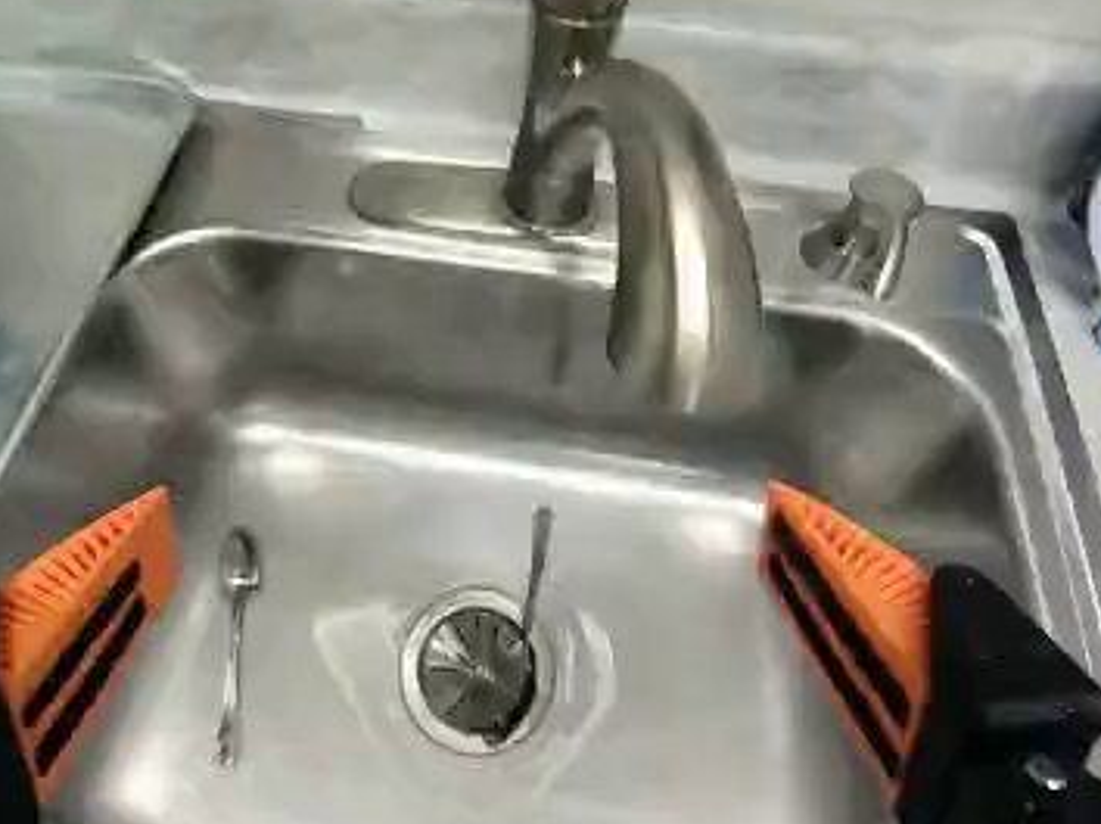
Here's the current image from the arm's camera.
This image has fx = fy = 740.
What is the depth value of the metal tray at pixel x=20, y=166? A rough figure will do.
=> 20 inches
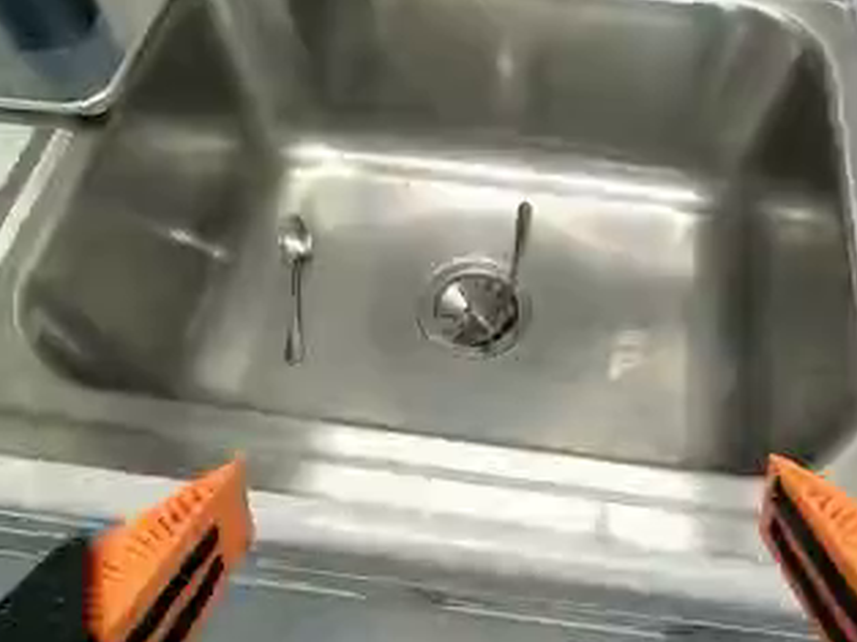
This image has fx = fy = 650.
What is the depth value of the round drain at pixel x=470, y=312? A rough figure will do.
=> 26 inches
